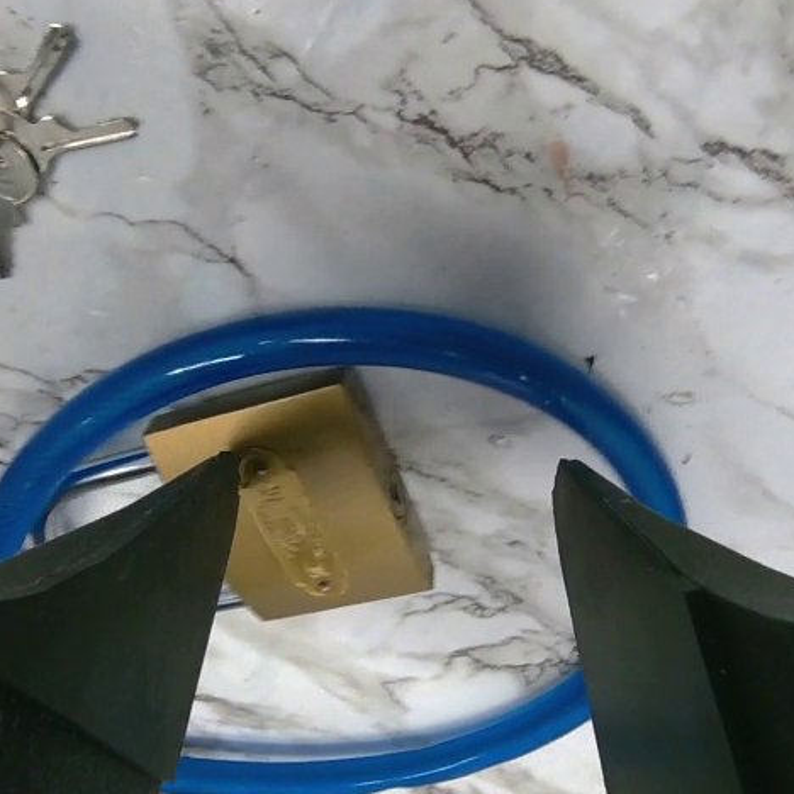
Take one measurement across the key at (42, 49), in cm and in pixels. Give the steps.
True size ~ 1.7 cm
Edge pixels: (12, 98), (59, 23)
Size in pixels = sqrt((59 - 12)**2 + (98 - 23)**2) = 89 px
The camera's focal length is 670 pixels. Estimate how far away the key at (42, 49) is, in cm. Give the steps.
Depth = focal length * true size / size in pixels = 670 * 1.7 / 89 = 12.8 cm
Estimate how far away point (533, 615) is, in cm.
20.0
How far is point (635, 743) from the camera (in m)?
0.10
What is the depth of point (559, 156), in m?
0.13
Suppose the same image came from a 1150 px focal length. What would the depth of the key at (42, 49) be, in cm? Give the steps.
Depth = focal length * true size / size in pixels = 1150 * 1.7 / 89 = 22.0 cm
